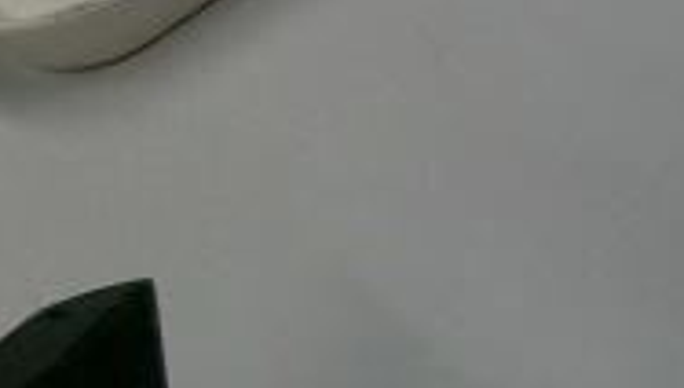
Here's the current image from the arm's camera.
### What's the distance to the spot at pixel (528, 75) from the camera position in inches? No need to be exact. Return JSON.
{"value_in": 6}

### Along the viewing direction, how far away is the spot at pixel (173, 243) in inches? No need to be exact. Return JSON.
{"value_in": 6}

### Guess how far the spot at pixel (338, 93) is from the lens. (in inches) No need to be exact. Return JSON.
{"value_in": 6}

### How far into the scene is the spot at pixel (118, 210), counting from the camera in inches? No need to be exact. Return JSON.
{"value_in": 6}

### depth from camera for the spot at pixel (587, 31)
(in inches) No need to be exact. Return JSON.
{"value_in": 6}

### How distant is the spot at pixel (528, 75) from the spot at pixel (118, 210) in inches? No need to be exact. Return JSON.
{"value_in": 3}

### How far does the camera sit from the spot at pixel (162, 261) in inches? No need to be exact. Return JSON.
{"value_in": 6}

